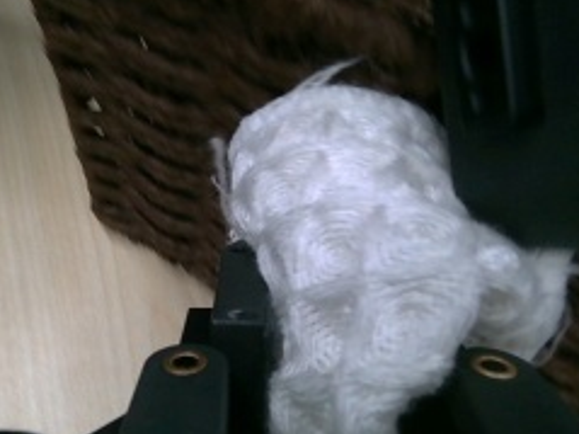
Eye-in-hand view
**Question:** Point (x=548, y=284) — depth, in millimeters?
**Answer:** 74 mm

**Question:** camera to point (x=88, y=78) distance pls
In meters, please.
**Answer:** 0.136 m

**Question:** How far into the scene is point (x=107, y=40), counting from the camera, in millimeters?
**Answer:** 121 mm

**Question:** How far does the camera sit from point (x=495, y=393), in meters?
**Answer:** 0.064 m

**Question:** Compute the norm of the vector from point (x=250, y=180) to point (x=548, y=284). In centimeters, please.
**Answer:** 4.4 cm

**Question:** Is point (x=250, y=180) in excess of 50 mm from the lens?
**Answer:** Yes

